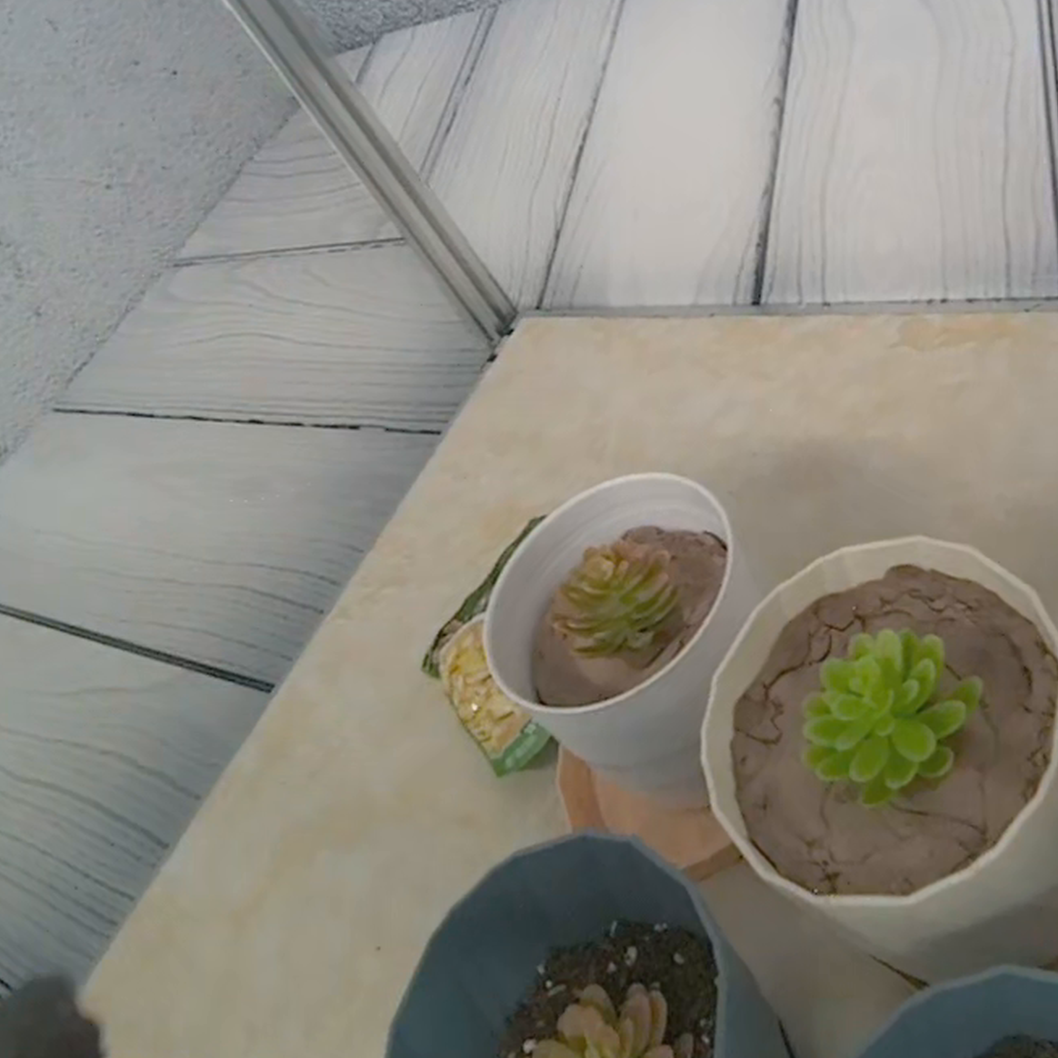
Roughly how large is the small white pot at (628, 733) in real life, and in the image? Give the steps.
Physical size ≈ 13.3 cm
Opposite edges: (582, 758), (653, 472)
Size in the image = sqrt((653 - 582)^2 + (758 - 472)^2) = 295 px
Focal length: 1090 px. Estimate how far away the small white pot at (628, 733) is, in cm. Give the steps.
Depth = focal length * physical size / size in the image = 1090 * 13.3 / 295 = 49.1 cm
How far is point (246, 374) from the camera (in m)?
0.83
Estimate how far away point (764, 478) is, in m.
0.67
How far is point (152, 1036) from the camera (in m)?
0.62
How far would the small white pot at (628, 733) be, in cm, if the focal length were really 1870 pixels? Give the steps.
Depth = focal length * physical size / size in the image = 1870 * 13.3 / 295 = 84.3 cm
